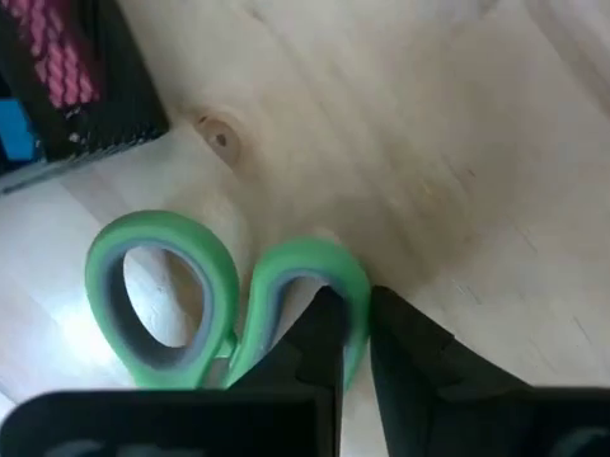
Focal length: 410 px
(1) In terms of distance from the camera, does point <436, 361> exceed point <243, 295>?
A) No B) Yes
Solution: A) No
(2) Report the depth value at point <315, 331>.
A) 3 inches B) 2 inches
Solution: A) 3 inches
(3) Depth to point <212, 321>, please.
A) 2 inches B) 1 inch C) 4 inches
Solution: C) 4 inches
